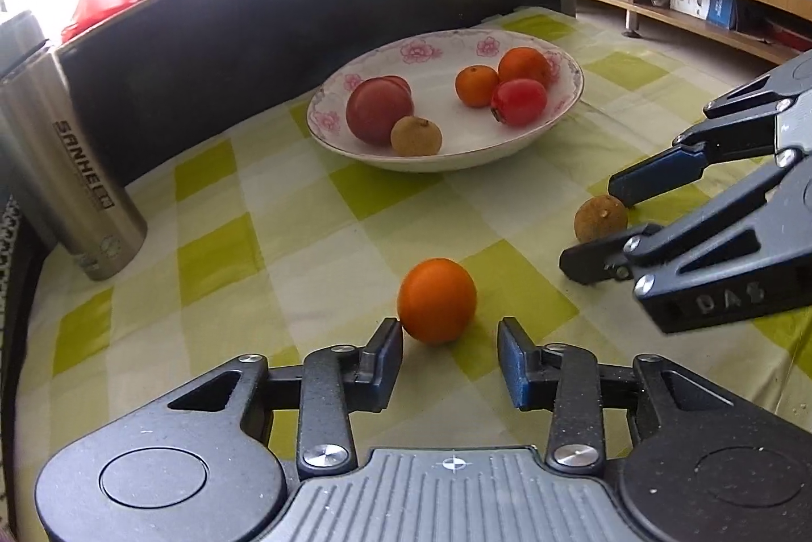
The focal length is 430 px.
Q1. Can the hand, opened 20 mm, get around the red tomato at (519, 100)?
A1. No

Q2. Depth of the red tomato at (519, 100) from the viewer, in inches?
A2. 9.7 in

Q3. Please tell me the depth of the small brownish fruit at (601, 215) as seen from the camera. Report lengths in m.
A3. 0.183 m

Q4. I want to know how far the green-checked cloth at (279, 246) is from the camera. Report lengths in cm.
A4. 22.3 cm

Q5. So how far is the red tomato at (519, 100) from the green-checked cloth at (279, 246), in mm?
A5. 164 mm

